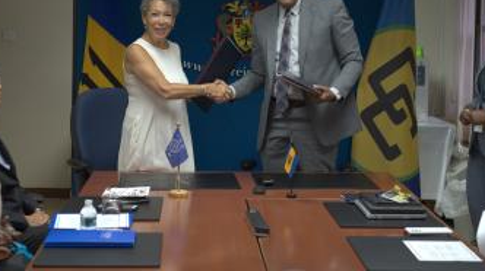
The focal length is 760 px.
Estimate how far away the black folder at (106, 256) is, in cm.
212.5
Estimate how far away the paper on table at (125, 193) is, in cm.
283.8
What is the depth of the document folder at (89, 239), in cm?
223.4
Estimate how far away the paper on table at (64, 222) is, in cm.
244.5
